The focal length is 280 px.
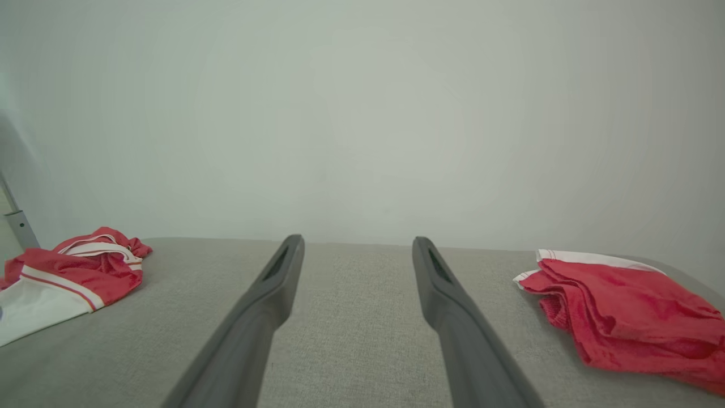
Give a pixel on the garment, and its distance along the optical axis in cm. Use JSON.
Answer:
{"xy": [79, 272], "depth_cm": 36.9}

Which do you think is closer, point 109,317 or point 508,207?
point 109,317

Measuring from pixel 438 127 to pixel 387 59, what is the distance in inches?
6.75

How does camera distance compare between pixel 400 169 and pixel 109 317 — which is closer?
pixel 109 317

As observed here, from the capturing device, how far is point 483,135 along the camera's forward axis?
57.0cm

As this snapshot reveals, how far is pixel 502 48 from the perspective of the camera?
20.25 inches

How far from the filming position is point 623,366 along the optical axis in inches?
8.07

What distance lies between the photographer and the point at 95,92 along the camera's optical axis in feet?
2.379

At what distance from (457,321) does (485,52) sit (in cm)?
61.0

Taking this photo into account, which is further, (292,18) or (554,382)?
(292,18)

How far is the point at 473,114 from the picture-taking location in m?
0.562

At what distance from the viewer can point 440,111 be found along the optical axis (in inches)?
22.60

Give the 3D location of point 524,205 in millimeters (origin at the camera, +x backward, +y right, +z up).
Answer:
(-597, 351, 42)

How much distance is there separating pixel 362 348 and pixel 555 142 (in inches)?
21.79

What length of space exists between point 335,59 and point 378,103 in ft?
0.428

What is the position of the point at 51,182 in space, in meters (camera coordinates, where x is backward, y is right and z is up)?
(-0.809, -0.955, 0.131)

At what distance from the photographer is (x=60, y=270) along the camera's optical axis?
1.200 feet

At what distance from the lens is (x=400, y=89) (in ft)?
1.891
